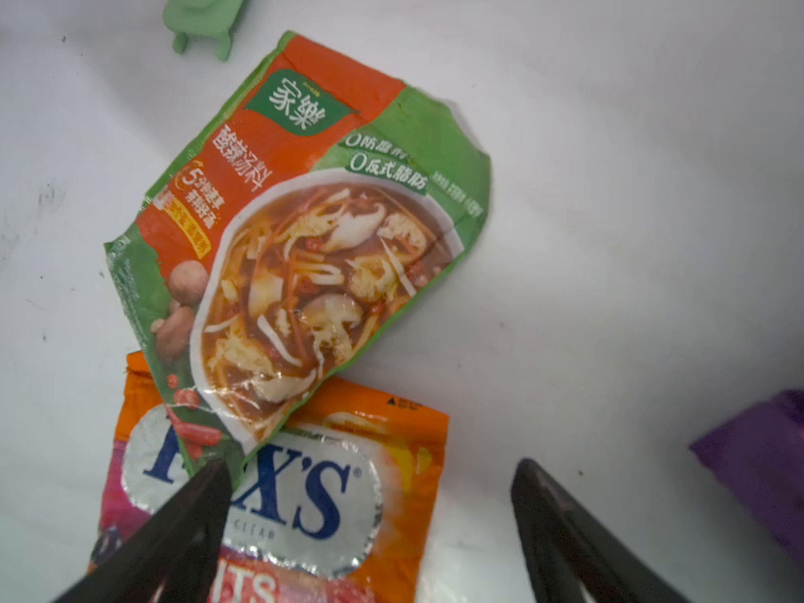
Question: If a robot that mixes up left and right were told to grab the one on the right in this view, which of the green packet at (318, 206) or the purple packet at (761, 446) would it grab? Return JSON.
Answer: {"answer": "the green packet"}

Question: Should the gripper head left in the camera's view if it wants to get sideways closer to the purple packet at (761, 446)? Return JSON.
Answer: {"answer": "no"}

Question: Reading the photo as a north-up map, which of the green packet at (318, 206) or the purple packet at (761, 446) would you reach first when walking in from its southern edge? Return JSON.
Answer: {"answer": "the purple packet"}

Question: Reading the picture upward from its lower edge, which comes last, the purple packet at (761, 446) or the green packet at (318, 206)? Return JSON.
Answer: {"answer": "the green packet"}

